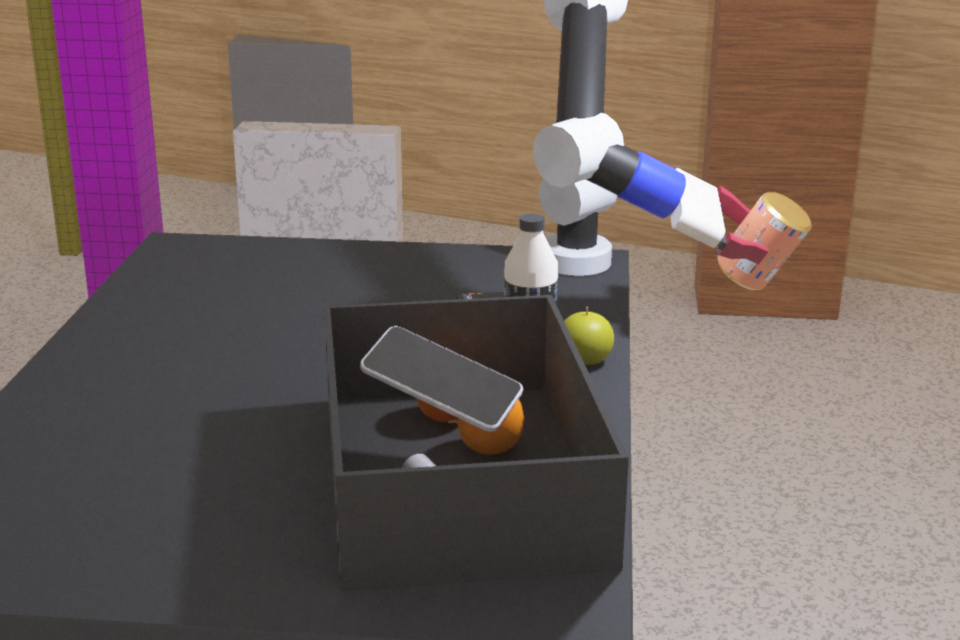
Query: how far past the phone seen at <442, 378> is the can seen at <770, 232>, depth-wise
Report lengths in metres. Just the number.
Result: 0.28
Query: the depth at the spot at pixel <435, 292>, in metres? Just the number.
Result: 1.85
Query: The spot at pixel <400, 410> is how far from the camera, in metres? Just the number.
Result: 1.52
Query: Next: the spot at pixel <437, 332> or the spot at pixel <27, 352>, which is closer to the camera?
Result: spot at pixel <437, 332>
Query: Quick sanity check: the spot at pixel <893, 176> more than 4.9 meters out from the camera?
Result: no
Query: What distance separates the can seen at <770, 232> from the phone seen at <442, 378>, in metres? Just the number.
Result: 0.52
